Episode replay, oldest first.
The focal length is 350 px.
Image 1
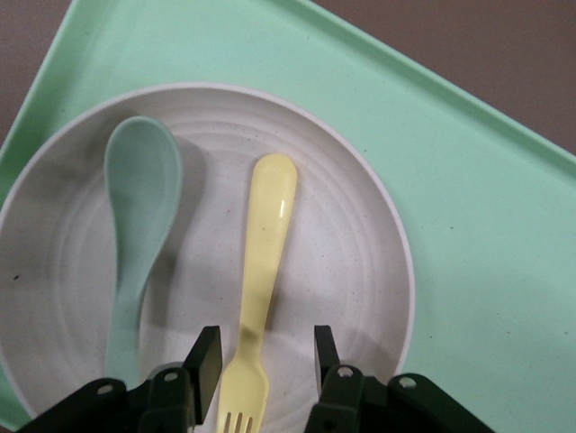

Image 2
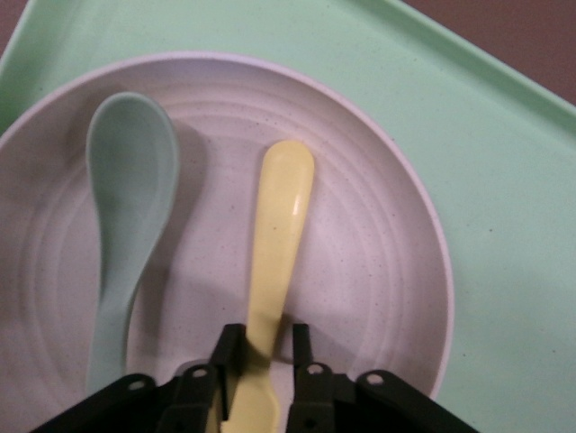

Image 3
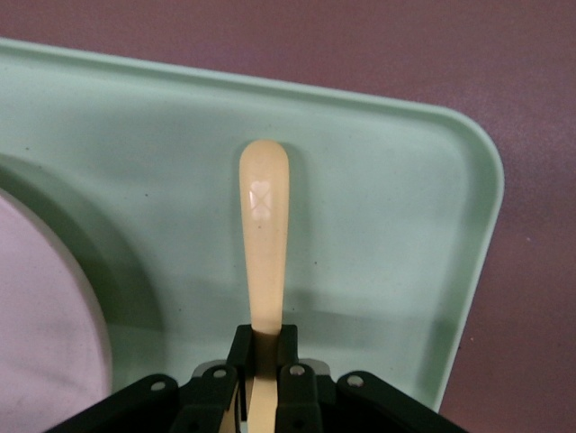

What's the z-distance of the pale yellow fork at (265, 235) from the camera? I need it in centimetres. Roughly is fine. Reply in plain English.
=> It's about 14cm away.
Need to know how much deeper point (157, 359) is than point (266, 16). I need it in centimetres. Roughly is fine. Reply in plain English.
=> I'd say 4cm.
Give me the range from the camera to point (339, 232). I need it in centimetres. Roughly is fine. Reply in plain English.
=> I'd estimate 16cm.
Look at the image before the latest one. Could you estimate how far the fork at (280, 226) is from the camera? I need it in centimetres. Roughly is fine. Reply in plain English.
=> Approximately 15cm.
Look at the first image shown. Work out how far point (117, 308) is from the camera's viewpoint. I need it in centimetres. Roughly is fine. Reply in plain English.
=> Looks like 17cm.
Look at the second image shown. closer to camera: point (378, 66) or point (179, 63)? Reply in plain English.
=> Going with point (179, 63).
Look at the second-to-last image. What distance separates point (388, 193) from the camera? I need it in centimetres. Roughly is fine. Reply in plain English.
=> Looks like 14cm.
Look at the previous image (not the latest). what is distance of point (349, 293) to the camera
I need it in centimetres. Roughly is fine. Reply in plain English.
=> Close to 16cm.
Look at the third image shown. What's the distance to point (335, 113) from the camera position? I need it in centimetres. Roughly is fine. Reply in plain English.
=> Its depth is about 15cm.
